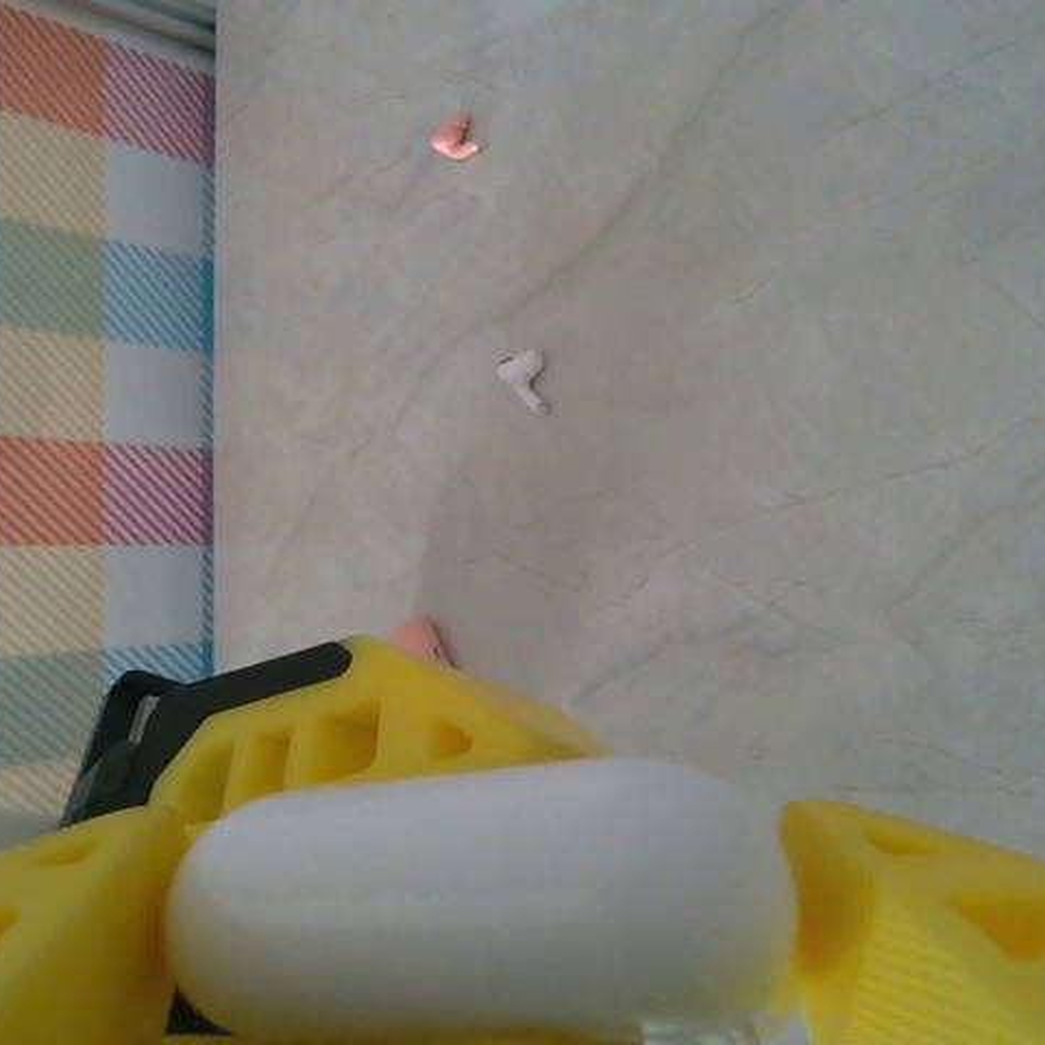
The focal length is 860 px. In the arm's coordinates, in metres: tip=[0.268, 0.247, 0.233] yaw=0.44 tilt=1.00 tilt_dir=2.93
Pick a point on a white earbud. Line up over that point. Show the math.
White earbud: at (514, 371)
Spot straight below the gripper: (478, 848)
Error right in the image ≈ -0.224 m, ignoring height (the point only appears right of the landing spot because of the viewpoint)
Error up in the image ≈ 0.132 m
Image right, in the arm's axes = (cos(yaw), sin(yaw)) = (cos(0.44), sin(0.44)) = (0.905, 0.426)
Image up, in the arm's axes = (-sin(yaw), cos(yaw)) = (-0.426, 0.905)
Move = error right × image right + error up × image up = -0.224 × (0.905, 0.426) + 0.132 × (-0.426, 0.905) = (-0.259, 0.024) m
New position = tip + move = (0.268, 0.247) + (-0.259, 0.024) = (0.009, 0.271) m
Distance to move = √((-0.259)² + 0.024²) = 0.260 m
Lined up before the move (within 0.02 m)? 0.260 ≥ 0.02, so no
